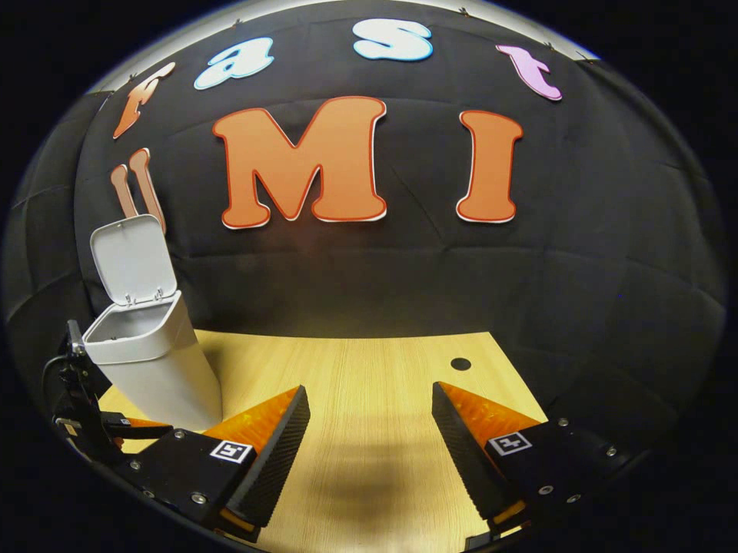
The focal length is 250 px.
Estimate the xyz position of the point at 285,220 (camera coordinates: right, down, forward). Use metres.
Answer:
(-0.173, -0.135, 0.491)

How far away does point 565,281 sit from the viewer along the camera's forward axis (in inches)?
23.47

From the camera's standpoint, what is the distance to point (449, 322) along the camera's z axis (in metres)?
0.664

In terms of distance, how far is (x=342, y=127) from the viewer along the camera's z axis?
1.304 ft

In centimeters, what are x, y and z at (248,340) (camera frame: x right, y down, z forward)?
(-35.9, 21.7, 66.4)

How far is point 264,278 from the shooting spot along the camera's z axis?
56.5 centimetres

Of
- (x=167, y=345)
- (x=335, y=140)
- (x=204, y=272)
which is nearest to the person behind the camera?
(x=167, y=345)

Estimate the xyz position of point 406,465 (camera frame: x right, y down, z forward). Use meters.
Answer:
(0.071, 0.379, 0.317)

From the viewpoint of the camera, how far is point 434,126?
0.410 meters

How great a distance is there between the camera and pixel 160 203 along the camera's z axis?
449 millimetres

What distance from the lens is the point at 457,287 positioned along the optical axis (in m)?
0.604

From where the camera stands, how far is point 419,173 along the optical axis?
1.516 feet

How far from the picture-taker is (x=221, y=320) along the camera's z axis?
2.099ft

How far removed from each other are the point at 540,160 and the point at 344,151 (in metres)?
0.463

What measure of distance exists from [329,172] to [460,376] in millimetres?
600

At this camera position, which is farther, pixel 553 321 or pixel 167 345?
pixel 553 321

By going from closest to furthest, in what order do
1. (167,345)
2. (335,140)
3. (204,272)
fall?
(167,345), (335,140), (204,272)

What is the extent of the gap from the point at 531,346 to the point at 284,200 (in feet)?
2.981

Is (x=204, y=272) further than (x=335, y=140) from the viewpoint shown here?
Yes

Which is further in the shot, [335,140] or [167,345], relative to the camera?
[335,140]

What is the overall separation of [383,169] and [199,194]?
1.374ft

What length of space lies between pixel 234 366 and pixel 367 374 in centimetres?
35.2

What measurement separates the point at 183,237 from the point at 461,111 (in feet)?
2.397
